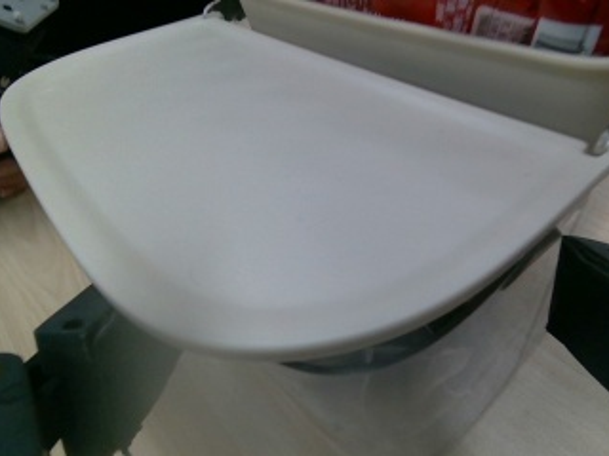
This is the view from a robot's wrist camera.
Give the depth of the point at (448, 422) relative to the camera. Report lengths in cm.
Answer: 14.4 cm
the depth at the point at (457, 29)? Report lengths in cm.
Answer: 9.7 cm
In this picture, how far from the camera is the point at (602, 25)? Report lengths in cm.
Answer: 7.8 cm
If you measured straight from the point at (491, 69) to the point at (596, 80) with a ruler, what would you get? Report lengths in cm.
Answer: 2.2 cm
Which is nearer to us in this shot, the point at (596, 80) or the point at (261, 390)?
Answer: The point at (596, 80)
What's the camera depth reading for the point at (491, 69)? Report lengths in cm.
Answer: 9.3 cm
